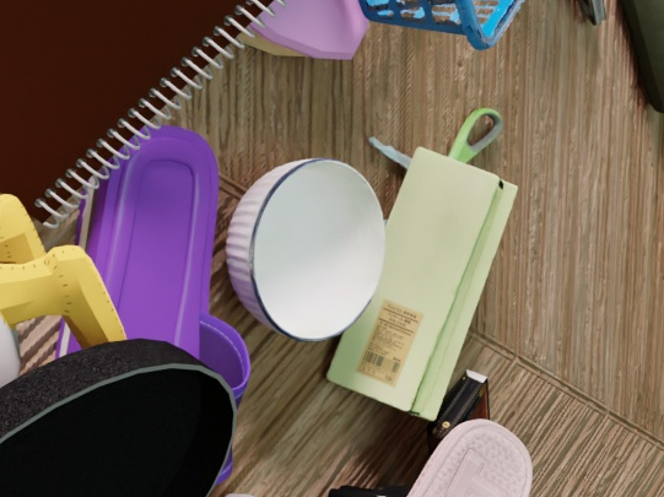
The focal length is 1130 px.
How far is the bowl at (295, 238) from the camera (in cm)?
73.8
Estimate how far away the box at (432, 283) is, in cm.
84.6
